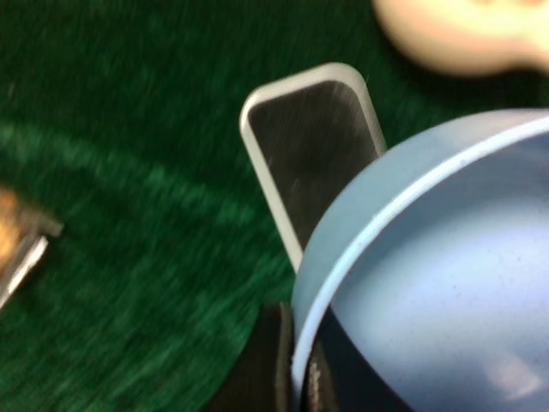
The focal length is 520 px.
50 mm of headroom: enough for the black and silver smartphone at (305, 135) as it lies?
Yes.
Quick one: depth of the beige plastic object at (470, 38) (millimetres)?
206 mm.
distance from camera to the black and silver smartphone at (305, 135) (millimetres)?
229 mm.
